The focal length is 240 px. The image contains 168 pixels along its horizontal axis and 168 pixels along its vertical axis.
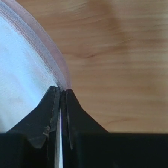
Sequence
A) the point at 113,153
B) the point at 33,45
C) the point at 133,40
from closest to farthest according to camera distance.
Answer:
1. the point at 113,153
2. the point at 33,45
3. the point at 133,40

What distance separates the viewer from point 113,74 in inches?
8.17

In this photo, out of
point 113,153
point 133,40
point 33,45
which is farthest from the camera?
point 133,40

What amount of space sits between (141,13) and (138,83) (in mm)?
57

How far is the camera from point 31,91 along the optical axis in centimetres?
18.4

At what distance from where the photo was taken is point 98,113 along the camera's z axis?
0.231 metres

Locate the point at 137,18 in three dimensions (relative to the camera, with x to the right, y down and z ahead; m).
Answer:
(0.040, -0.049, 0.181)

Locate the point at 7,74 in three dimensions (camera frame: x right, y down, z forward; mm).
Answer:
(-61, -7, 189)

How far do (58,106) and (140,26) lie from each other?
4.15 inches

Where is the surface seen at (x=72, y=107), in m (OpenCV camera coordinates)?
(-0.005, 0.010, 0.108)

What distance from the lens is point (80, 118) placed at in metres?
0.095

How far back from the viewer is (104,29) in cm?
19.2

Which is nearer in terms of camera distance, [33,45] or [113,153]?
[113,153]

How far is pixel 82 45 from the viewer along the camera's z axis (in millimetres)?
204

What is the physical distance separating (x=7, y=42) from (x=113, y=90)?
0.099 meters

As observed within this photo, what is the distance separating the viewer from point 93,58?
0.677 ft

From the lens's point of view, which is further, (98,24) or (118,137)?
(98,24)

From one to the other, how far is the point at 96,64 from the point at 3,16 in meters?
0.090

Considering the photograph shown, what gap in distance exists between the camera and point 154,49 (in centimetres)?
18.8

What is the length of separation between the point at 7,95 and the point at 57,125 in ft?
0.407

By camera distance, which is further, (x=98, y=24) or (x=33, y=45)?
(x=98, y=24)

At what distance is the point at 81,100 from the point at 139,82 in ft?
0.186

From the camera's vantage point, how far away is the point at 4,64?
0.184 metres
